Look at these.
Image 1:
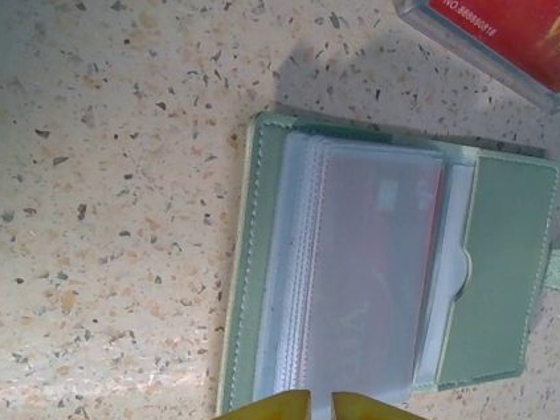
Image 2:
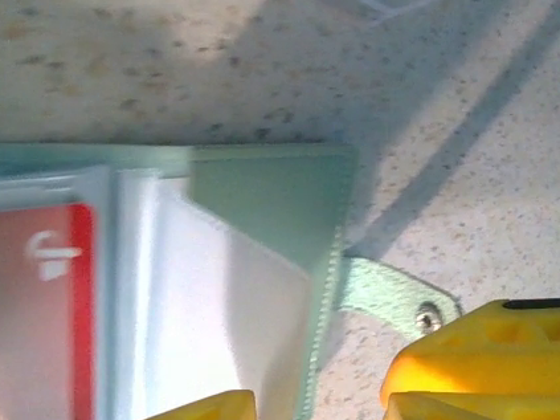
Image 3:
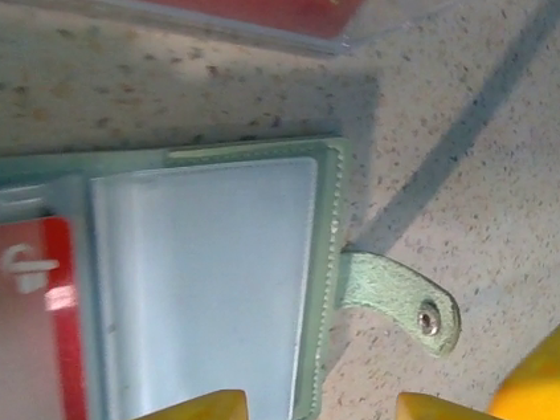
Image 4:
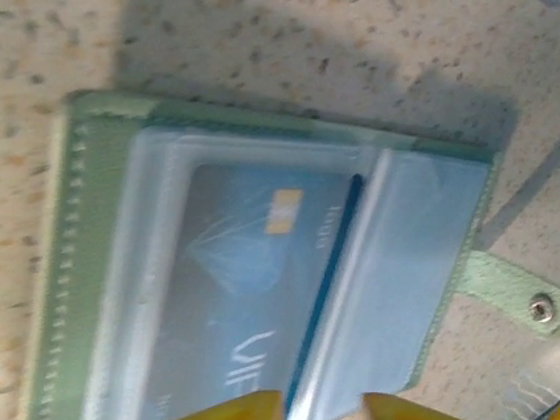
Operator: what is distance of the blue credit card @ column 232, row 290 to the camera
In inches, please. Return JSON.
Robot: {"result_in": 4.5}
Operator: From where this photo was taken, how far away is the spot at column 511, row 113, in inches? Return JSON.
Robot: {"result_in": 7.5}
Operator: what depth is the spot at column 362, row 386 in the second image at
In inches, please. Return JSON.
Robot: {"result_in": 8.7}
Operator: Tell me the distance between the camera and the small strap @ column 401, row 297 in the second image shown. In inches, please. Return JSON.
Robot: {"result_in": 6.8}
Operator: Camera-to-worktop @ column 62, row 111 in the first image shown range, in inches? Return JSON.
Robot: {"result_in": 5.3}
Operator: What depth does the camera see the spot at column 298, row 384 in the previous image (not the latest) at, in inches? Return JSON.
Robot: {"result_in": 6.8}
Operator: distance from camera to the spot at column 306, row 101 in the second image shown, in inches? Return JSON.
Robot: {"result_in": 5.9}
